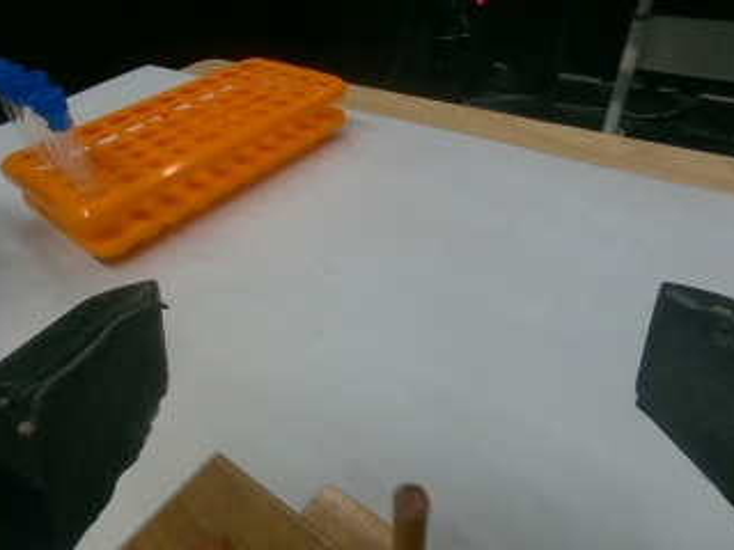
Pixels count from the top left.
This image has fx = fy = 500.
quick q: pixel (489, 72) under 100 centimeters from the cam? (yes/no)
no
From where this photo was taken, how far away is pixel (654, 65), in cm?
~146.6 centimeters
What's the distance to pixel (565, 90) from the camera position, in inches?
~76.8 inches
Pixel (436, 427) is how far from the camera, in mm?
~223 millimeters
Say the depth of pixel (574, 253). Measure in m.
~0.306 meters
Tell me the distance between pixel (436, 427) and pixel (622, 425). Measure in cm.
~8.0 centimeters
